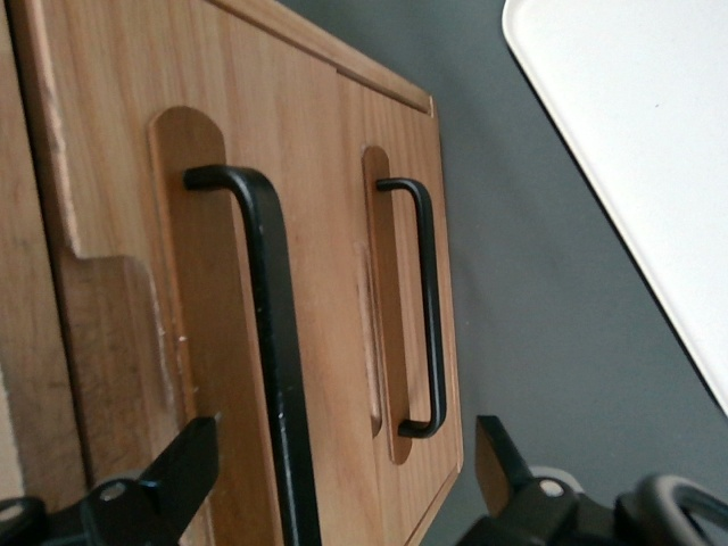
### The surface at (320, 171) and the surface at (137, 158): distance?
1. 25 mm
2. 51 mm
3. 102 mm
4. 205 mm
3. 102 mm

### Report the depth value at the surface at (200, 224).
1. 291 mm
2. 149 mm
2. 149 mm

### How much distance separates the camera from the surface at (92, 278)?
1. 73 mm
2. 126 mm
2. 126 mm

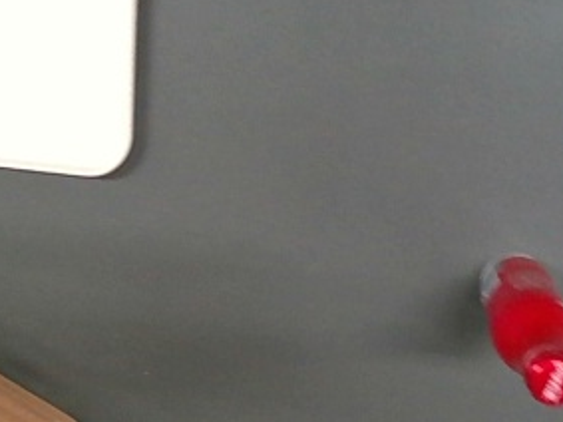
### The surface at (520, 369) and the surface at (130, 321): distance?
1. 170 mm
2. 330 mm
2. 330 mm

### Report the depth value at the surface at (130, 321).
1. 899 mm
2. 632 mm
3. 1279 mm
2. 632 mm

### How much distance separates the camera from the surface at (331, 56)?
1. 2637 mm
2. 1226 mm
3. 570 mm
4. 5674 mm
3. 570 mm

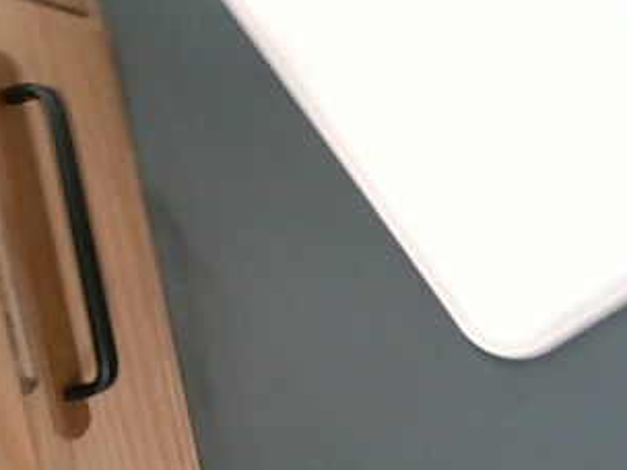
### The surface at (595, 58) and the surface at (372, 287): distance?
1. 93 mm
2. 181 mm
2. 181 mm

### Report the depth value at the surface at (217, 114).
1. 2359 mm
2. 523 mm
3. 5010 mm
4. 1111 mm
2. 523 mm

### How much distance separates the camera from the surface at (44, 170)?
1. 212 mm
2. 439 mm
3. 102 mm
2. 439 mm

